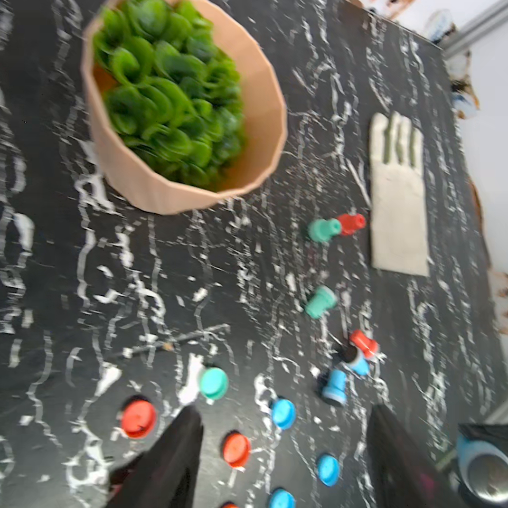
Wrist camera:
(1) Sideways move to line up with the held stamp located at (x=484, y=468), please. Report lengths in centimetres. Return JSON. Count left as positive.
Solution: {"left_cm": -10.7}
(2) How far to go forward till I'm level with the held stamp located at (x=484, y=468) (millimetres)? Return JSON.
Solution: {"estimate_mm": 41}
